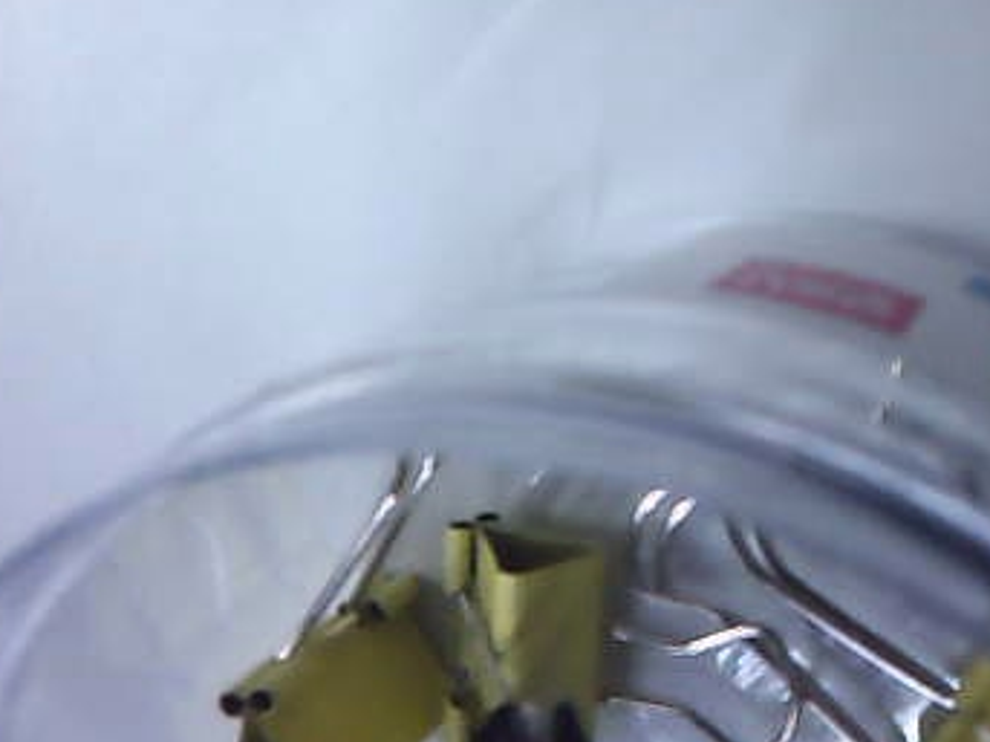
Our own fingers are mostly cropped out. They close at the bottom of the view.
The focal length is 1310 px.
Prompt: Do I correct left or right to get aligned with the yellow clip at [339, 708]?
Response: left

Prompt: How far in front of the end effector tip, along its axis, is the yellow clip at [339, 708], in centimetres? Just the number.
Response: 1.9

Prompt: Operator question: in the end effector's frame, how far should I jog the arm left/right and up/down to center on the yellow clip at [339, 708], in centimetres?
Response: 2.2 left, then 2.4 down

